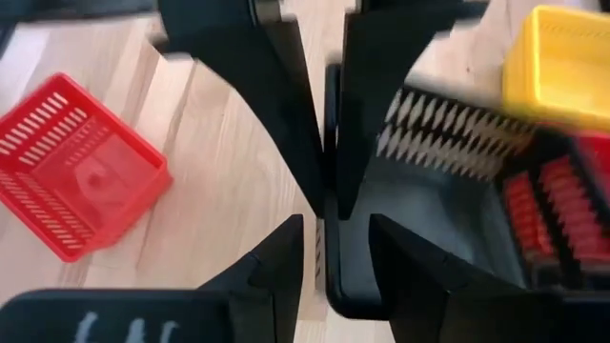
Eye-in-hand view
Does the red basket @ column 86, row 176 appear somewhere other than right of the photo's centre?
yes

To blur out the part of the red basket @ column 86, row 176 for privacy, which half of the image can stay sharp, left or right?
right

